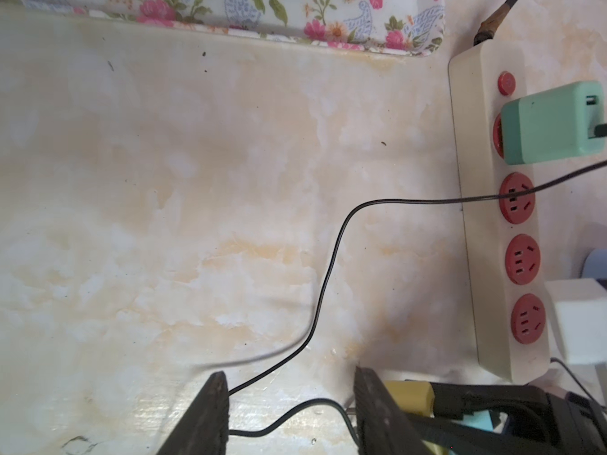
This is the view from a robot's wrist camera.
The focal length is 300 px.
[request] What's the distance from my viewpoint to the spot at pixel column 575, row 8 (mm)?
[reply] Around 309mm.
[request] Between the spot at pixel column 100, row 2 and the spot at pixel column 277, row 424, which is nearer the lens?
[reply] The spot at pixel column 100, row 2.
[request] Could you check if the spot at pixel column 278, row 282 is closer to the camera than 300mm? Answer yes or no.
[reply] Yes.
[request] If I'm looking through this camera, how far away is the spot at pixel column 160, row 90 (mm)?
[reply] Around 169mm.
[request] depth of the spot at pixel column 319, row 448
In mm, please.
[reply] Around 215mm.
[request] Please compute the straight-line distance between the spot at pixel column 160, row 90 and the spot at pixel column 575, row 8. In mm, please.
[reply] Around 397mm.
[request] Camera-to-spot at pixel column 344, row 304 range (mm)?
[reply] Around 219mm.
[request] Determine the distance from the spot at pixel column 319, row 448 to the spot at pixel column 344, row 304. In mm, please.
[reply] Around 96mm.
